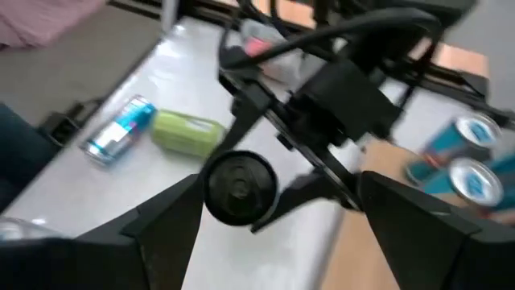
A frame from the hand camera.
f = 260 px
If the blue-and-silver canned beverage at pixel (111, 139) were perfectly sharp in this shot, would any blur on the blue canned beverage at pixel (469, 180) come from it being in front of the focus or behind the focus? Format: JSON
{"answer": "in front of the focus"}
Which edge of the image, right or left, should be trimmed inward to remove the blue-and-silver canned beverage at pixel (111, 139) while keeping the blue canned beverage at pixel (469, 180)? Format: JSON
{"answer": "left"}
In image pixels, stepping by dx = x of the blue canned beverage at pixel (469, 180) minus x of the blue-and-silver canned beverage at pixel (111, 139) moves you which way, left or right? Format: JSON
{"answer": "right"}
